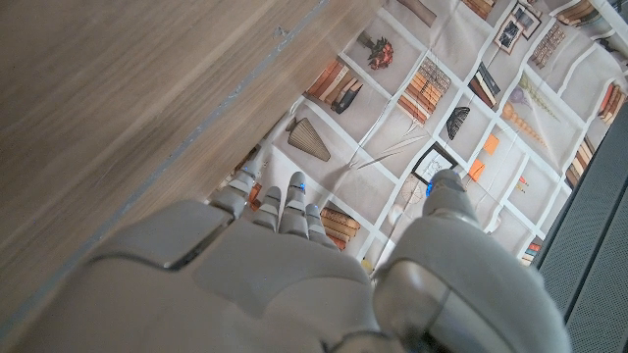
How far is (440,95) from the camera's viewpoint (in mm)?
651

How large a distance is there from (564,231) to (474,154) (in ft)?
4.048

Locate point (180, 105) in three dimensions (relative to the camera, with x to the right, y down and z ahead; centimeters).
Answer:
(-13.0, -6.9, 20.6)

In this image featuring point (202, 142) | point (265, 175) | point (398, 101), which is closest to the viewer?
point (202, 142)

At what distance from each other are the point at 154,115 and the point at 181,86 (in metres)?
0.032

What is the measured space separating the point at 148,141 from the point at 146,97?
0.167 ft

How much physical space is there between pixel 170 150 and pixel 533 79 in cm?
101.6

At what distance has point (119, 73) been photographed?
0.452ft

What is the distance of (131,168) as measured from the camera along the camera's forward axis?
21.0 centimetres

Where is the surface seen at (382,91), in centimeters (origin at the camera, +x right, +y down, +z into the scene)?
(18.2, -24.2, 61.7)

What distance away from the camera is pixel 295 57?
362 mm

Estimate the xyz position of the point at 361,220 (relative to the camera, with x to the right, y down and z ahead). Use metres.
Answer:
(0.116, 0.088, 0.575)

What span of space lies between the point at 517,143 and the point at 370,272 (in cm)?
60.7

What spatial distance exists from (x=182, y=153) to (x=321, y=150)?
36.2 cm

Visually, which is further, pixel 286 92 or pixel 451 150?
pixel 451 150

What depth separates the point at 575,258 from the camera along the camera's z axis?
1.174 meters

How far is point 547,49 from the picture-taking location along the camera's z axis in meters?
0.715

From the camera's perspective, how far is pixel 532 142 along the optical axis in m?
0.698

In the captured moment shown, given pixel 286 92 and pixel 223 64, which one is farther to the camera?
pixel 286 92

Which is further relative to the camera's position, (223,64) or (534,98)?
(534,98)

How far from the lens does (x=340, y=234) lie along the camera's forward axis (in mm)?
568

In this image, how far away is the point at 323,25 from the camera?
366 mm

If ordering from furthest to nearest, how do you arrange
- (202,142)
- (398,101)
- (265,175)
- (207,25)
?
1. (398,101)
2. (265,175)
3. (202,142)
4. (207,25)
